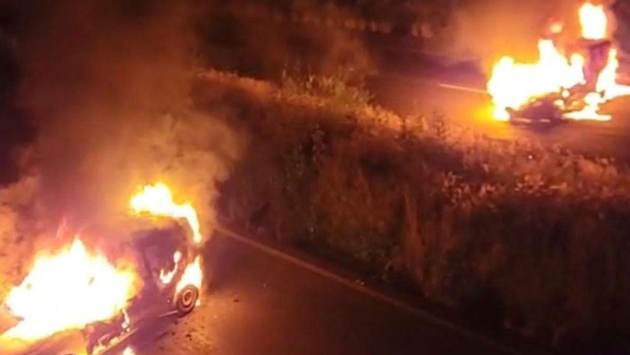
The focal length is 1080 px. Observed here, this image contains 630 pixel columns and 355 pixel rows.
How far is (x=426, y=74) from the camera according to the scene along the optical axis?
2104 cm

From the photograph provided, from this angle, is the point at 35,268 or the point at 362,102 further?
the point at 362,102

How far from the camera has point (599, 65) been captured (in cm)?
1727

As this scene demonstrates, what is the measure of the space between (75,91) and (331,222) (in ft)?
26.7

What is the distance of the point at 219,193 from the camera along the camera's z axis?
12.2 metres

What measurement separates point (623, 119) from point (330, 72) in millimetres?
4695

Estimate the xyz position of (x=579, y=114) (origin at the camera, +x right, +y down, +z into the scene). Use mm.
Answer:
(4141, -982, 16941)

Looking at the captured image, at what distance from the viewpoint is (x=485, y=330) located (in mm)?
8772

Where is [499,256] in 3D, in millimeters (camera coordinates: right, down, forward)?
(1549, 666, 9078)

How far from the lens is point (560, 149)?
38.5ft

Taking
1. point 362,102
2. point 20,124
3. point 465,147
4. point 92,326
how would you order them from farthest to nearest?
point 20,124
point 362,102
point 465,147
point 92,326

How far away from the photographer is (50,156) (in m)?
15.3

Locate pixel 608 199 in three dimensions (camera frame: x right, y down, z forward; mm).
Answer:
(2407, 182, 8860)

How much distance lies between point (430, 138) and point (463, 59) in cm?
1124

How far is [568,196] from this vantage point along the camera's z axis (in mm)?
9016

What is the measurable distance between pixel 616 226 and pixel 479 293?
4.47ft

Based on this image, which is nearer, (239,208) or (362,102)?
(239,208)

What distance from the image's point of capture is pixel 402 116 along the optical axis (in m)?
14.6

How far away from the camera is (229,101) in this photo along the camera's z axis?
1351 centimetres

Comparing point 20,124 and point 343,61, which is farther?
point 343,61

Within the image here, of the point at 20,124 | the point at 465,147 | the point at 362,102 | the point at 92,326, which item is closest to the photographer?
the point at 92,326

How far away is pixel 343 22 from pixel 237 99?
41.6ft

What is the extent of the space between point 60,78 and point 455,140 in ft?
31.3
